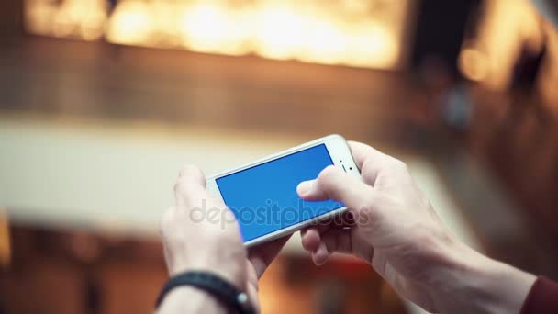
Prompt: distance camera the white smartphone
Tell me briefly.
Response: Approximately 727 millimeters.

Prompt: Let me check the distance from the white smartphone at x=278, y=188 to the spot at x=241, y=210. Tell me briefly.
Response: Roughly 34 millimeters.

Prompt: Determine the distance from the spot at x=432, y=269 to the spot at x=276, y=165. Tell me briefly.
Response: My estimate is 153 millimeters.

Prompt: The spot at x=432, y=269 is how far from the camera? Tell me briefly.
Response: Roughly 649 millimeters from the viewpoint.

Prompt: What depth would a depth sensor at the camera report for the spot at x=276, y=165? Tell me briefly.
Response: Around 731 millimeters.

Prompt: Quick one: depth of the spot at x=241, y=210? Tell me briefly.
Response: Around 718 millimeters.

